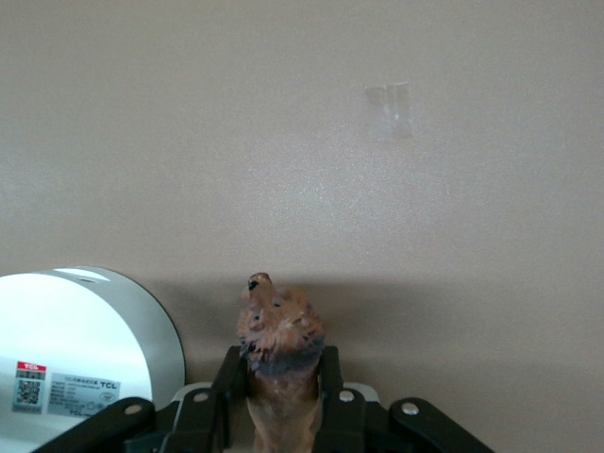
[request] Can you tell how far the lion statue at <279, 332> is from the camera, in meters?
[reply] It's 0.13 m away.
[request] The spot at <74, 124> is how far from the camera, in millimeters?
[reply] The spot at <74, 124> sits about 204 mm away.
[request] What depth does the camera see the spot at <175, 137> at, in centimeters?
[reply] Looks like 20 cm.
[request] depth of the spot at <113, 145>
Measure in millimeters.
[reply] Estimated at 202 mm.
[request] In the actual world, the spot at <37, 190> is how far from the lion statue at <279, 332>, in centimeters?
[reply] It's about 17 cm.
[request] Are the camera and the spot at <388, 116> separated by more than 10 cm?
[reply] Yep.
